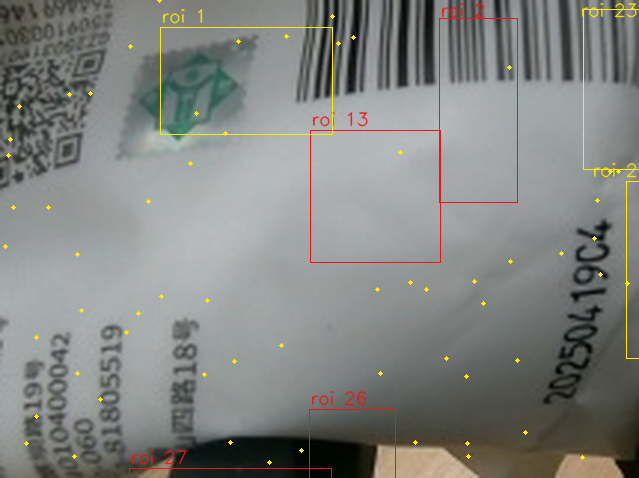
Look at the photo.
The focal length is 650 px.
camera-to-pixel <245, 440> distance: 6.5 centimeters
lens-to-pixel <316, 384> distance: 6.2 centimeters
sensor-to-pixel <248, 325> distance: 6.2 centimeters
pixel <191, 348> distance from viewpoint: 6.4 centimeters
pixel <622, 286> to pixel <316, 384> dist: 3.1 centimeters
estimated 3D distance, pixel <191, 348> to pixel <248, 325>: 0.6 centimeters
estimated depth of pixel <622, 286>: 5.8 centimeters
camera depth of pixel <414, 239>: 5.8 centimeters
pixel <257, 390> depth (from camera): 6.3 centimeters
